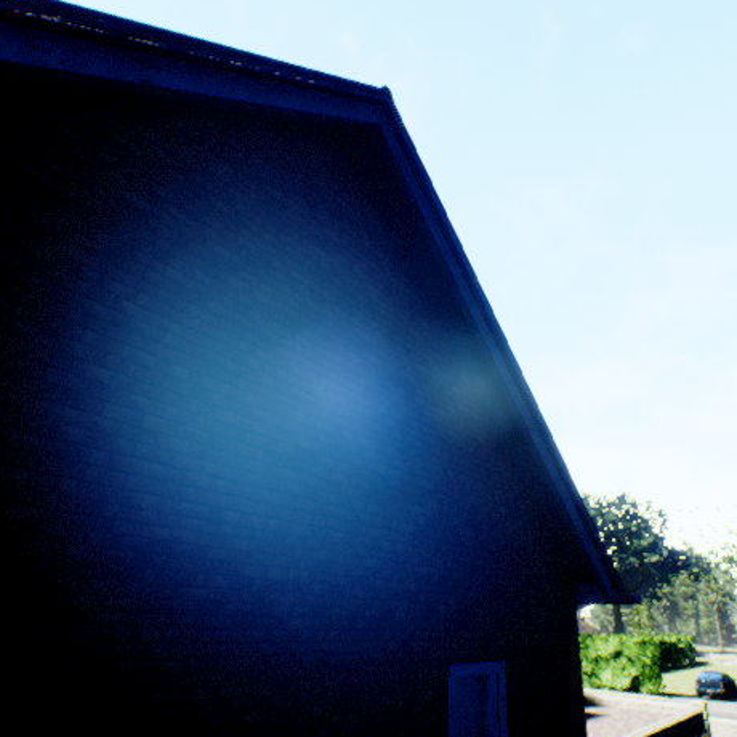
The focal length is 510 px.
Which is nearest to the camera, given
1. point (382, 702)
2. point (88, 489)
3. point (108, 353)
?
point (88, 489)

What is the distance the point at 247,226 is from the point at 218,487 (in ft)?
6.87

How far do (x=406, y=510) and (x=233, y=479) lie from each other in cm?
185

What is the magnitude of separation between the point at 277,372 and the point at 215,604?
170cm

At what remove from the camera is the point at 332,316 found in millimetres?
4755

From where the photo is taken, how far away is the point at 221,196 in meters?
4.19

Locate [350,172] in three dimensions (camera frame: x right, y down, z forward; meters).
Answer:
(-0.17, -2.06, 5.54)

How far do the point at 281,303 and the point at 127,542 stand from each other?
2.12 m

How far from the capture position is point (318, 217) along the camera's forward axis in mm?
4970

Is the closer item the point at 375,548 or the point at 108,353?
the point at 108,353

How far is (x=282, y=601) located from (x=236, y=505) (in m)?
0.76

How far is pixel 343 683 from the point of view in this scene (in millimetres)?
3785

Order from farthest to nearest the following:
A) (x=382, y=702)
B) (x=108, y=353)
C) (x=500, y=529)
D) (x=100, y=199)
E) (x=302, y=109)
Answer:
(x=500, y=529)
(x=302, y=109)
(x=382, y=702)
(x=100, y=199)
(x=108, y=353)

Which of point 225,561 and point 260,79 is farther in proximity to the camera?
point 260,79

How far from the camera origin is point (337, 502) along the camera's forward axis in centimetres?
421

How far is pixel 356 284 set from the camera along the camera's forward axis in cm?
513

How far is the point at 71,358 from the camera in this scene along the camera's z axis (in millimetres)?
3078

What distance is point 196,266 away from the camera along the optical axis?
3844 millimetres

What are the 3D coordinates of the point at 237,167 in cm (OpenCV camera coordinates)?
(-105, -164, 439)

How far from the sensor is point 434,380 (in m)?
5.71

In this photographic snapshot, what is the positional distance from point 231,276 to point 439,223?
252 centimetres

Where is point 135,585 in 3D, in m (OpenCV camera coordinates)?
(-1.30, 1.23, 2.98)

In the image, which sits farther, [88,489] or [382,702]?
[382,702]
